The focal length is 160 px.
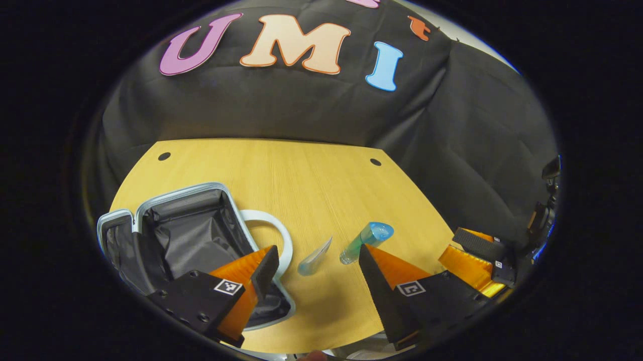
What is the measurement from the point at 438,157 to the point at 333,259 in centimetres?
67.3

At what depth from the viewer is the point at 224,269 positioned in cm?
7.7

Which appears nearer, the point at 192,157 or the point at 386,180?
the point at 192,157

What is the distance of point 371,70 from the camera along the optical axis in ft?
1.457

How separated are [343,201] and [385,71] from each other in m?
0.582

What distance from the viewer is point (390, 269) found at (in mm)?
87

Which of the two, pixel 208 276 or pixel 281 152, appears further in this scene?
pixel 281 152

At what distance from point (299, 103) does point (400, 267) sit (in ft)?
1.853

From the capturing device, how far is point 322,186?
453mm

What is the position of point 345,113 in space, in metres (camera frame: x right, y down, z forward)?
(0.089, -0.301, 0.546)

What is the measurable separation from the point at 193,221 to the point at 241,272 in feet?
0.854

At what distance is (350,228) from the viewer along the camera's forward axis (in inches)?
14.37

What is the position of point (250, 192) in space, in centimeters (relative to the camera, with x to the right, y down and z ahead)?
(-17.4, 2.5, 36.5)

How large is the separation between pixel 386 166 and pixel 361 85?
399mm

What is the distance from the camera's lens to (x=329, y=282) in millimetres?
249

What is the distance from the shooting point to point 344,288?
243mm

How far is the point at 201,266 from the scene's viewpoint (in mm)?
185

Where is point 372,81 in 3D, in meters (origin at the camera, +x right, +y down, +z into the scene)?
(0.193, -0.439, 0.473)

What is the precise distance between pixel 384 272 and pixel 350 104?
59.9 cm

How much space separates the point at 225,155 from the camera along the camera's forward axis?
434mm

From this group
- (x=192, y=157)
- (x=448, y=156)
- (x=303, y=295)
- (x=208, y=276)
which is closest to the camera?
(x=208, y=276)

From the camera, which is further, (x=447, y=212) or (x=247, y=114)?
(x=447, y=212)

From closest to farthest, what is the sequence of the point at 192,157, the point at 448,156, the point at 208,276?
the point at 208,276, the point at 192,157, the point at 448,156
